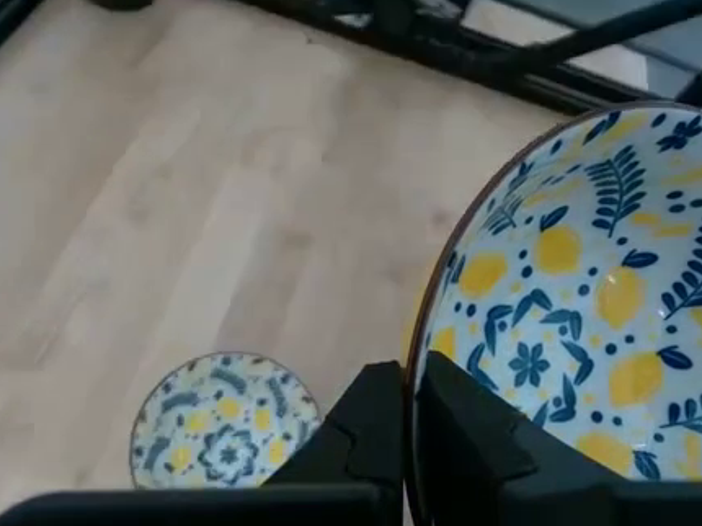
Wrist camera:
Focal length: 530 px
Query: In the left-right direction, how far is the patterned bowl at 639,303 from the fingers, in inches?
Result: 2.9 in to the right
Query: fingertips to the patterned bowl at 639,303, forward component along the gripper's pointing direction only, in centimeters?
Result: approximately 4.5 cm
